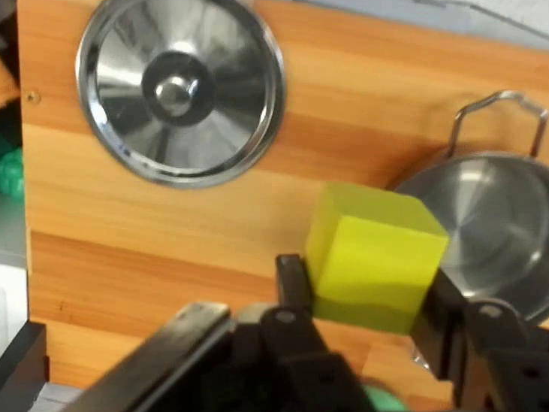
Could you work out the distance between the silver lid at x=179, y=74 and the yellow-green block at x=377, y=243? 15.7 cm
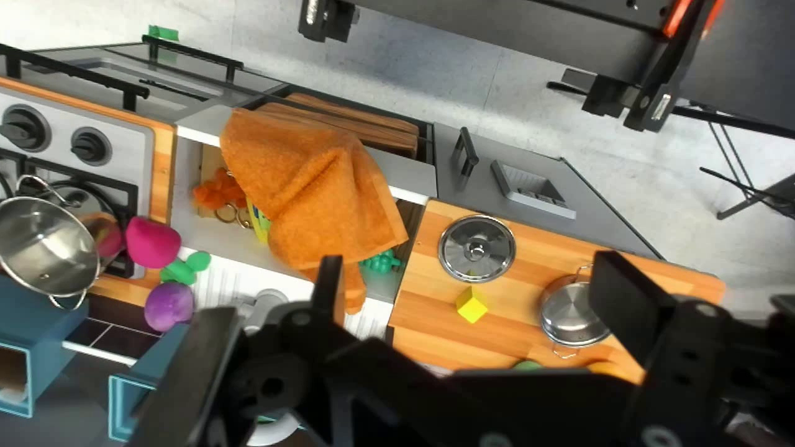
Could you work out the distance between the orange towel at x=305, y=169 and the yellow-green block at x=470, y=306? 27.4 cm
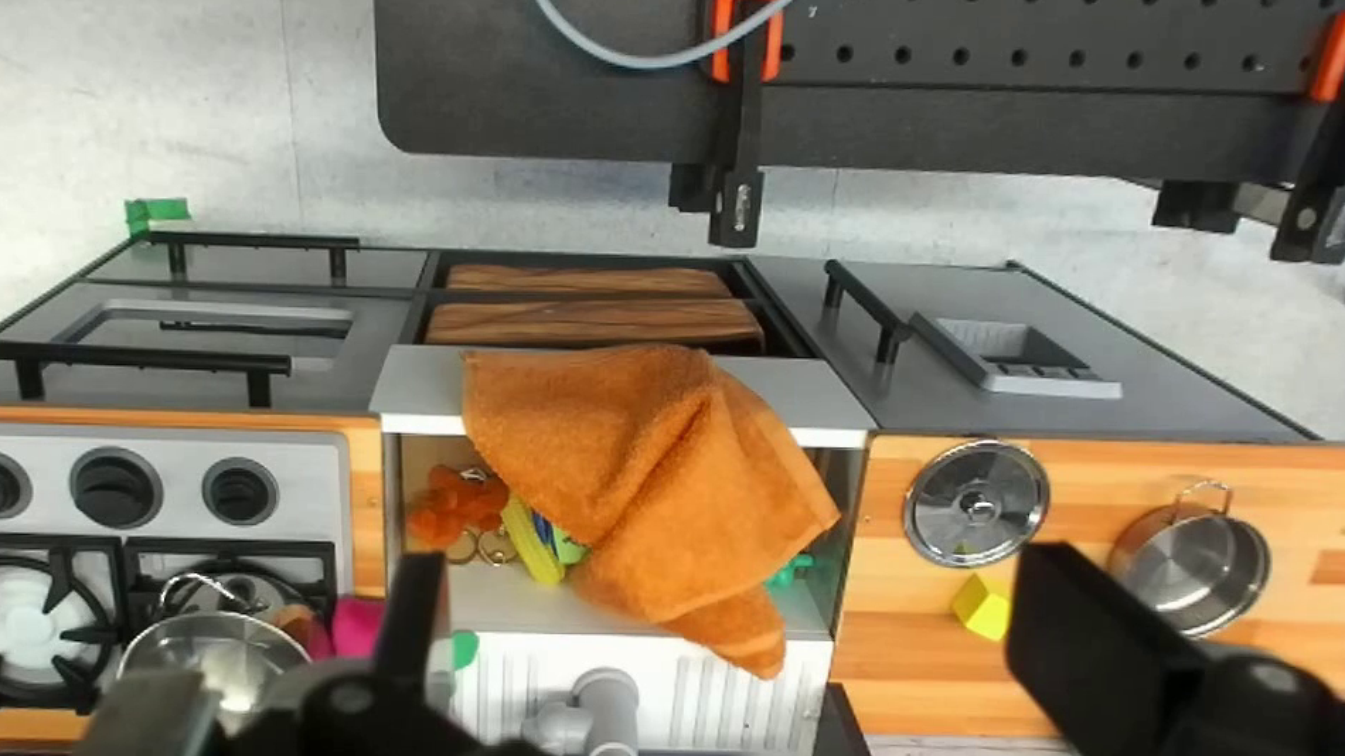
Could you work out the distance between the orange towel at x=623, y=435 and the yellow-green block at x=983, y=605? 29.4 cm
